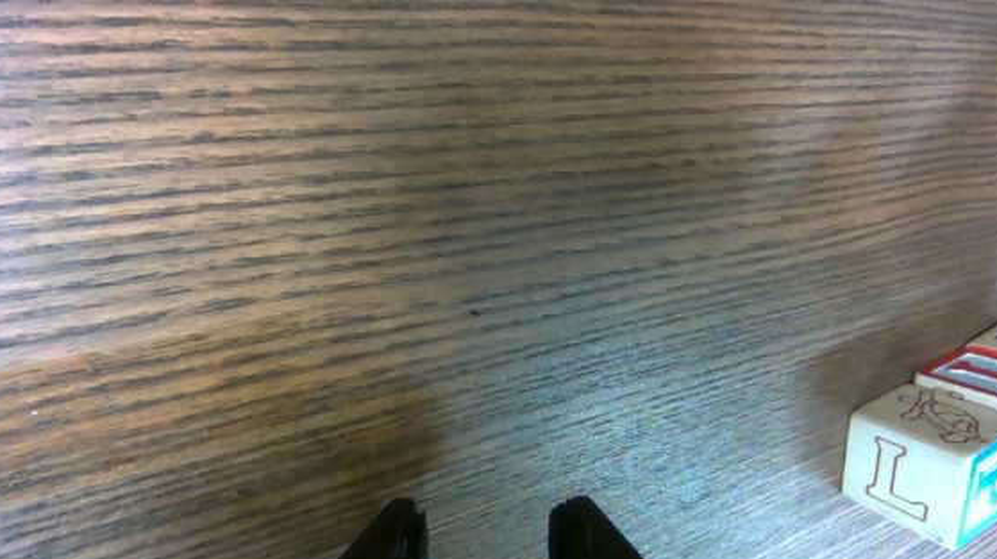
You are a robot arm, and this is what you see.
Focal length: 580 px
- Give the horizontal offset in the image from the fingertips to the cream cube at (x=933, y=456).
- 11.4 cm right
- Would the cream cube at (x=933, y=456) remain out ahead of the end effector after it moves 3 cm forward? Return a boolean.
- True
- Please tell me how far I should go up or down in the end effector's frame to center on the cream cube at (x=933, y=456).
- 2.5 cm down
